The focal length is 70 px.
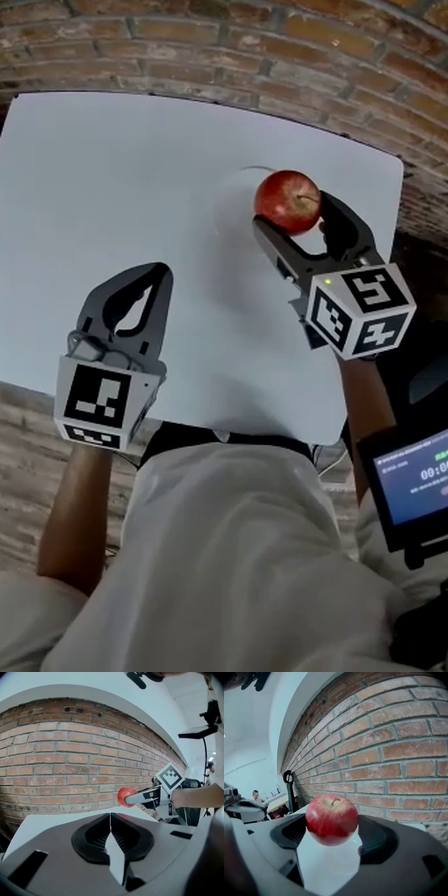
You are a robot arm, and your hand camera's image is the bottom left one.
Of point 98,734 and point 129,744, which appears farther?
point 129,744

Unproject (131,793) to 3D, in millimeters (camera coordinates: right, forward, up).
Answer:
(65, 224, -31)

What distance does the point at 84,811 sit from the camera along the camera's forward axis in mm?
412

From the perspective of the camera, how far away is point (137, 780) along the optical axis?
0.56 meters

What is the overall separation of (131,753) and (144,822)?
19.19 inches

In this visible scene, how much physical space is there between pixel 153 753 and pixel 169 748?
47.5 cm

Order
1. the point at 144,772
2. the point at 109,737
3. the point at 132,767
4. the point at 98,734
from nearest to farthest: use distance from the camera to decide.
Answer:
the point at 98,734
the point at 109,737
the point at 132,767
the point at 144,772

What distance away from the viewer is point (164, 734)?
460 mm

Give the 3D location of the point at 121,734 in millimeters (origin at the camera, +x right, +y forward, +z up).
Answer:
(70, 393, 338)

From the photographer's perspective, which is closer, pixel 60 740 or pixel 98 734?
pixel 60 740

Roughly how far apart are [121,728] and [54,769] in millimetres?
489

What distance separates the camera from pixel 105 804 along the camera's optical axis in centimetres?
47.4

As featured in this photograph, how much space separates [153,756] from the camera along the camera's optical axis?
59.3 centimetres

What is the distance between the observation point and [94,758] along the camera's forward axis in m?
0.36

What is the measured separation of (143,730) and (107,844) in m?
0.81

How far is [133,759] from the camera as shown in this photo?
486 mm

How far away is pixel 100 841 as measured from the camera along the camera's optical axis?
0.08 m

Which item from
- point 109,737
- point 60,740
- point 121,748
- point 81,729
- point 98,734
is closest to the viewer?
point 60,740

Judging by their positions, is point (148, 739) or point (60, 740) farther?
point (148, 739)

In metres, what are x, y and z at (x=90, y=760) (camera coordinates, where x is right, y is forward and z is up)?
(-0.121, 0.355, 0.134)

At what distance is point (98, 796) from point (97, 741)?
1.115 ft

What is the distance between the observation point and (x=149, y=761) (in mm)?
576

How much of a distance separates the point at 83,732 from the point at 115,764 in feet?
0.88
